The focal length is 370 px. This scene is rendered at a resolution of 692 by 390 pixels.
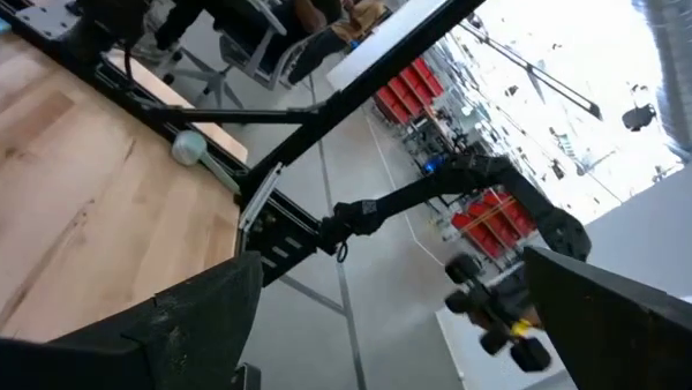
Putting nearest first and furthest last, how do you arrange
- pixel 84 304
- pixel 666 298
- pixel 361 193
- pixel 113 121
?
pixel 666 298 → pixel 84 304 → pixel 113 121 → pixel 361 193

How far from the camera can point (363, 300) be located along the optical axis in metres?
2.66

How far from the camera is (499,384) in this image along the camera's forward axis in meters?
2.87

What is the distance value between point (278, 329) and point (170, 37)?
1.90 metres

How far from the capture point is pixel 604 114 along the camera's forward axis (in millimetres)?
4068

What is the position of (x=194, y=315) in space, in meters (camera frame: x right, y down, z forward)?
(-0.029, 0.023, 0.072)

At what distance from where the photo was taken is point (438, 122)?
17.982ft

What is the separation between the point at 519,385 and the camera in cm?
279.1

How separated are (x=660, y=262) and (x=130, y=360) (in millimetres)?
3580

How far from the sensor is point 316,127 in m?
0.73

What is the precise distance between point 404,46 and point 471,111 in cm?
489.5

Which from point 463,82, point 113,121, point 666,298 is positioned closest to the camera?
point 666,298

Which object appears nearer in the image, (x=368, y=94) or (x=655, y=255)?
(x=368, y=94)

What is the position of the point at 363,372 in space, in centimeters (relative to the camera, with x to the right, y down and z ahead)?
(10.3, 101.1, 211.3)

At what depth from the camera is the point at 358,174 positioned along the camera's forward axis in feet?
14.04

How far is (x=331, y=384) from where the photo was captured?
1838 millimetres

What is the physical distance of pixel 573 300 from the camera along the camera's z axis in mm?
82

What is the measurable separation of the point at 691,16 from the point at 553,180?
2.26m

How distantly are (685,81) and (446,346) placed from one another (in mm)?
3021

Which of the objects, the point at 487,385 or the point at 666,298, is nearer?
the point at 666,298

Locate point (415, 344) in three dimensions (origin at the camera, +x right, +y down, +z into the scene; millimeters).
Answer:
(545, 1166, 2883)

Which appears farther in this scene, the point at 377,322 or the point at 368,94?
the point at 377,322

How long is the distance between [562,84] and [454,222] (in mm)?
2358
